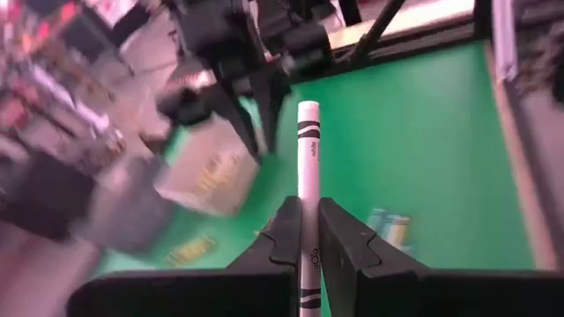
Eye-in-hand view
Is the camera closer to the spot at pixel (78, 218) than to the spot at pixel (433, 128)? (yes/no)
No.
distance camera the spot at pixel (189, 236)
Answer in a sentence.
The camera depth at the spot at pixel (189, 236) is 0.52 m.
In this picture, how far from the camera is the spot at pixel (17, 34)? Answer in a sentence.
Along the camera's viewing axis, the spot at pixel (17, 34) is 3.24 m out.
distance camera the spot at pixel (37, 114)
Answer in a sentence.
Along the camera's viewing axis, the spot at pixel (37, 114) is 2.97 m out.
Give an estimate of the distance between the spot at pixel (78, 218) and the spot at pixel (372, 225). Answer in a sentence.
The estimated distance from the spot at pixel (372, 225) to the spot at pixel (78, 218) is 2.59 m.
